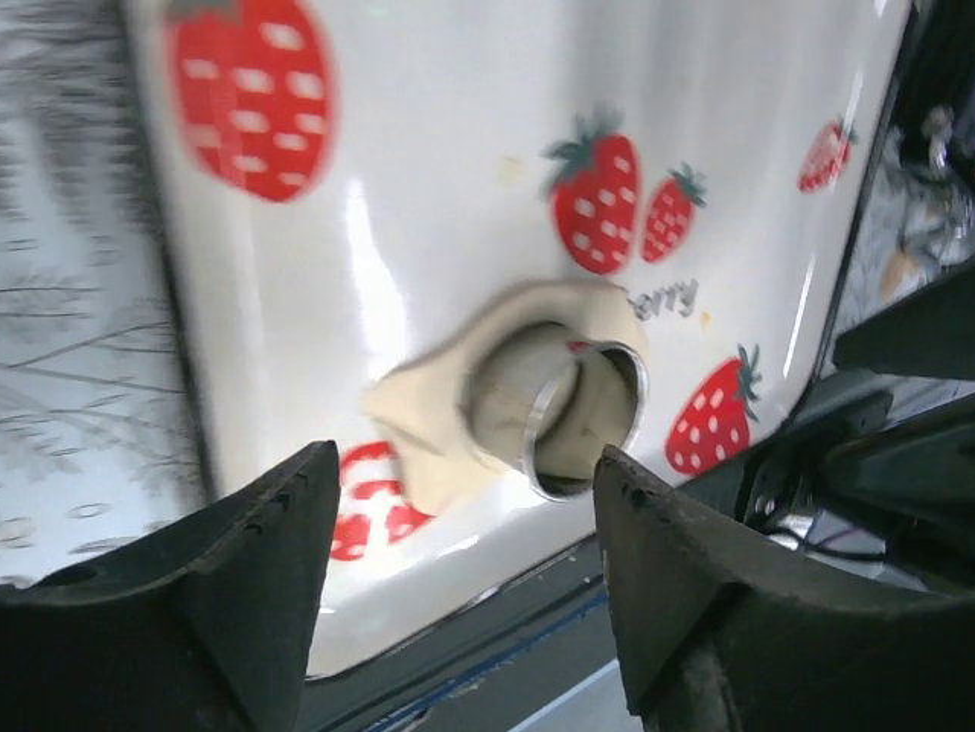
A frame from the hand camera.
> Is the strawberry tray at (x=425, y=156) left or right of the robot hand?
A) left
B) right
A
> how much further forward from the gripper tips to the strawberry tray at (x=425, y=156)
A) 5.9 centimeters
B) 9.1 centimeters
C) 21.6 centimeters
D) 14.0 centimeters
B
